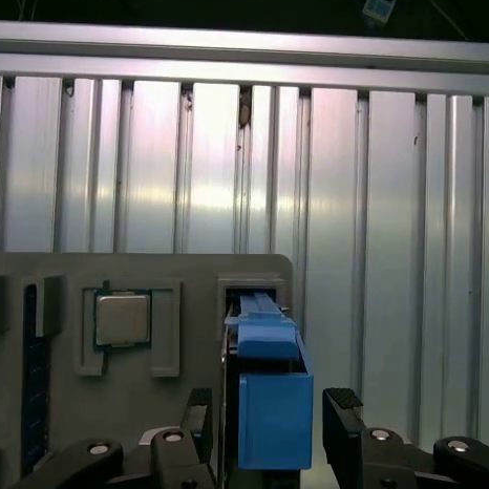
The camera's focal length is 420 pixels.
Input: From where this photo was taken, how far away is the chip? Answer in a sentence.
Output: From the look of it, the chip is 257mm from the camera.
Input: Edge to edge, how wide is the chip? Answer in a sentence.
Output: Measured across, the chip comes to 32mm.
